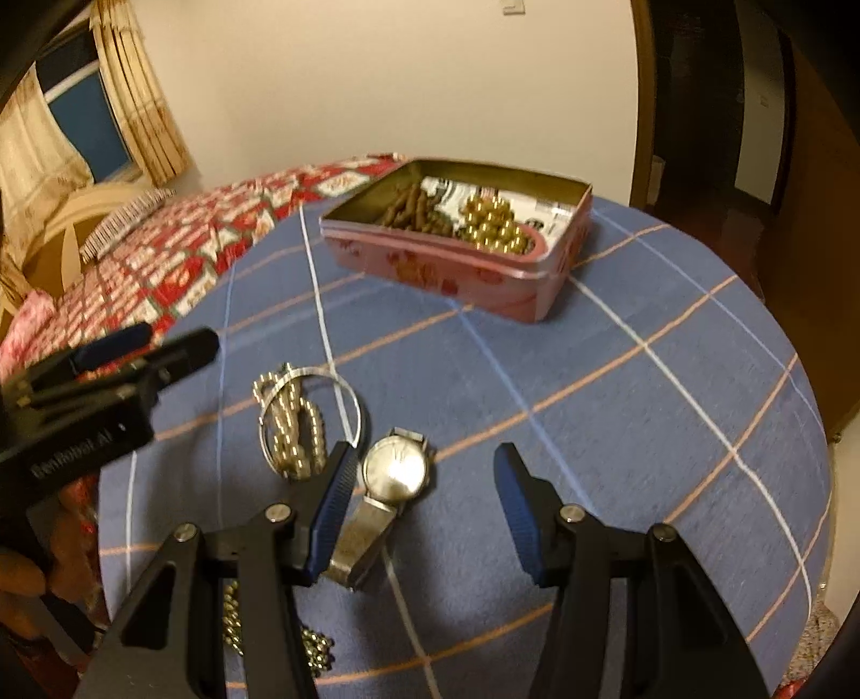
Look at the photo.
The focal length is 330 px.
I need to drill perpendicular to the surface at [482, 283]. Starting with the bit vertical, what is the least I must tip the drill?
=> 89°.
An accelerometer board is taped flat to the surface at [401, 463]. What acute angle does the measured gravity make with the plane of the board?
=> 87°.
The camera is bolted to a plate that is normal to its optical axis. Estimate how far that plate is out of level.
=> 43°.
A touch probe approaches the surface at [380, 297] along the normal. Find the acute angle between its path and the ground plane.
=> 90°.
